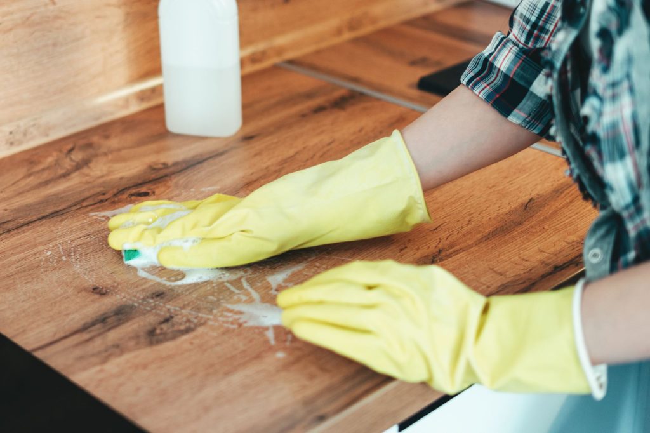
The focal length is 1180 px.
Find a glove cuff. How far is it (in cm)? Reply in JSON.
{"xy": [583, 353], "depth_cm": 94.9}
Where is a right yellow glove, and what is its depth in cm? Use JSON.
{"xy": [285, 213], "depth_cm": 112.9}
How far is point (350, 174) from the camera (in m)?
1.148
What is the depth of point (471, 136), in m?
1.170
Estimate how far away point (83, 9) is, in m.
1.370
